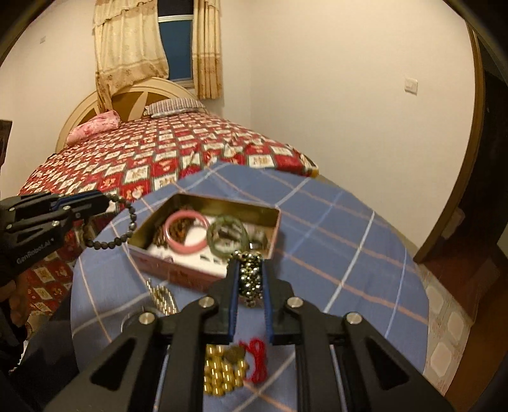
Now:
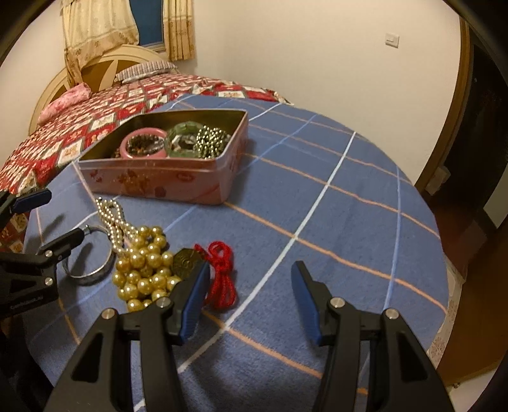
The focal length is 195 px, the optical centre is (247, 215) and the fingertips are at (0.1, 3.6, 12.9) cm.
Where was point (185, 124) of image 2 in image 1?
[223, 218]
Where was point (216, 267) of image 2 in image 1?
[254, 356]
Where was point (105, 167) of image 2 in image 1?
[156, 260]
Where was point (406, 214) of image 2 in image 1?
[402, 306]
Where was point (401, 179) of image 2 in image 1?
[406, 268]
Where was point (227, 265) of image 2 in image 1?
[262, 354]
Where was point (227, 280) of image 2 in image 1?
[262, 364]
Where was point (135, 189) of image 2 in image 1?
[185, 282]
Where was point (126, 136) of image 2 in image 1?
[168, 218]
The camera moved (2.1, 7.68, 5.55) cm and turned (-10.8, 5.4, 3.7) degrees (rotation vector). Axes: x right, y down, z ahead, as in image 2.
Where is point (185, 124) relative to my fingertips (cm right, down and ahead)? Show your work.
In image 1: (223, 218)
Lens distortion: too large to triangulate
Estimated depth ≈ 23.8 cm
Right of the camera ≈ -8.7 cm
Down from the camera ≈ -12.7 cm
From the fingertips = (right, down, depth) − fingertips = (-8.7, -12.7, 23.8) − (0.1, 3.6, 12.9) = (-8.8, -16.3, 10.9) cm
Is that point where the fingertips would close? no
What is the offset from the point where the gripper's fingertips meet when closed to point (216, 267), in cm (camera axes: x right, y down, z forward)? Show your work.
In image 1: (254, 356)
Lens distortion: too large to triangulate
Estimated depth ≈ 12.8 cm
Right of the camera = (x − centre x) × depth ÷ focal length = (216 − 247) × 12.8 ÷ 195 = -2.0 cm
Down from the camera = (y − centre y) × depth ÷ focal length = (267 − 215) × 12.8 ÷ 195 = 3.4 cm
From the fingertips = (right, down, depth) − fingertips = (-2.0, 3.4, 12.8) − (0.1, 3.6, 12.9) = (-2.1, -0.2, -0.1) cm
Is that point where the fingertips would close? maybe
